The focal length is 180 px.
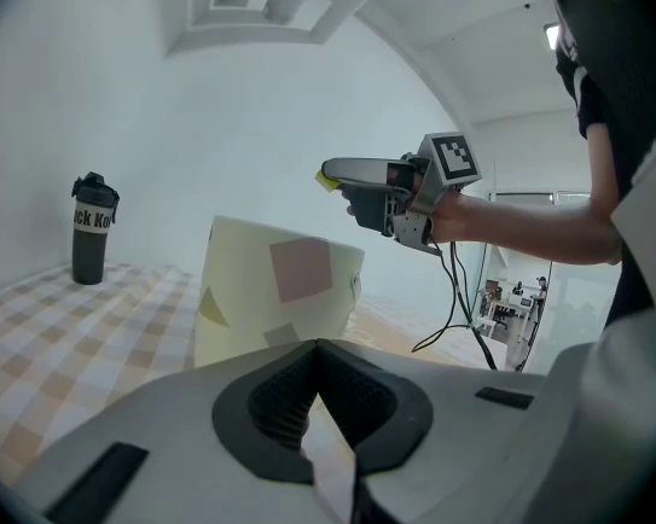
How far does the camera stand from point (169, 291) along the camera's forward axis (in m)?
0.327

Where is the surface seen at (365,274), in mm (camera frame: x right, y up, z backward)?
(182, -62, -876)

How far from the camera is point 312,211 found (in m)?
0.665

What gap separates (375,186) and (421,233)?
0.079 m

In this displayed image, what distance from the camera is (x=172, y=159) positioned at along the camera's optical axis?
0.383 metres

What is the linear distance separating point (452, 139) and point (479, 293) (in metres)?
2.696

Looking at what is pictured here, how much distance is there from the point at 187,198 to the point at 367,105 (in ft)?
2.978

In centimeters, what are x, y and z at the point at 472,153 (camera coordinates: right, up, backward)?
(17.9, 12.7, -16.7)

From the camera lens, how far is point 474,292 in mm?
2060

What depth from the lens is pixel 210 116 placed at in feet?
1.335

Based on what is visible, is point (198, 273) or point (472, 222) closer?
point (472, 222)

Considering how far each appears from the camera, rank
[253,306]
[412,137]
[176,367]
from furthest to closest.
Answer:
[412,137] → [176,367] → [253,306]

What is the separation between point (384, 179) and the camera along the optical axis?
191 millimetres

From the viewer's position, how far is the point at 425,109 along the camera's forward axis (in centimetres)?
99.9

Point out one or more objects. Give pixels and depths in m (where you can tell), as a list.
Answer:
- container (277, 295): 0.136 m
- bottle (91, 230)

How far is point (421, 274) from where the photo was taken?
1.184 m

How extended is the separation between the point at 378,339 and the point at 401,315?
0.292 meters

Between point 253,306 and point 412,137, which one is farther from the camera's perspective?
point 412,137
